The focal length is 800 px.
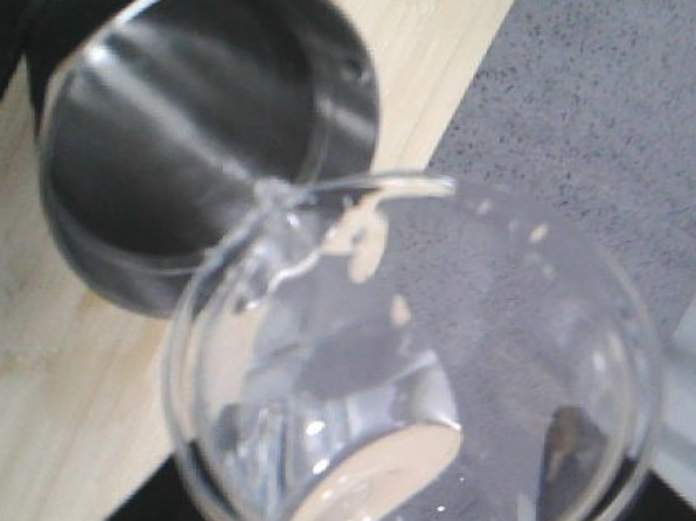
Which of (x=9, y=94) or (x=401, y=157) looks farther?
(x=401, y=157)

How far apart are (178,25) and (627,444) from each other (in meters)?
0.07

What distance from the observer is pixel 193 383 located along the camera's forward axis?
9.6 centimetres

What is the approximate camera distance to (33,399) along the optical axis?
0.947 ft

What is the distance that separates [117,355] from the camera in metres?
0.30

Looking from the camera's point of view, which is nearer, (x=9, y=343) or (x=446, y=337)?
(x=446, y=337)

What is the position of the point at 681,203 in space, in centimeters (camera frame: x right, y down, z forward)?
(21.7, -3.7, 51.3)

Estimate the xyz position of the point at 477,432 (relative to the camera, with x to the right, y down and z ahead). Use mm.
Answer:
(19, 26, 120)

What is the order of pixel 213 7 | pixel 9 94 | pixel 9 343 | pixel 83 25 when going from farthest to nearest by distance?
pixel 9 343 > pixel 9 94 > pixel 83 25 > pixel 213 7

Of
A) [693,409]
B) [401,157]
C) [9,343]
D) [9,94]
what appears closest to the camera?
[9,94]

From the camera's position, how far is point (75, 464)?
31.0cm

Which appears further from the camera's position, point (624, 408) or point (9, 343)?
point (9, 343)

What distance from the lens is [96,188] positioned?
10.6cm

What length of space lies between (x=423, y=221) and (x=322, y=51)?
0.03 meters

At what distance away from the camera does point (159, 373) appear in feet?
1.03

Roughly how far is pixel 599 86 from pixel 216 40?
352 mm

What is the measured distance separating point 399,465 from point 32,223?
7.05 inches

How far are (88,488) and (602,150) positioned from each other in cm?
30.7

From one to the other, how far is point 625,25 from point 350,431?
352mm

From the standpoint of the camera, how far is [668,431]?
59.8 cm

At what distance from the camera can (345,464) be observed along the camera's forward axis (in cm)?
12.1

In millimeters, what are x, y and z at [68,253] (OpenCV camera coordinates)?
(-36, -1, 107)

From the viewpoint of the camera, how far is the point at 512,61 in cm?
37.2
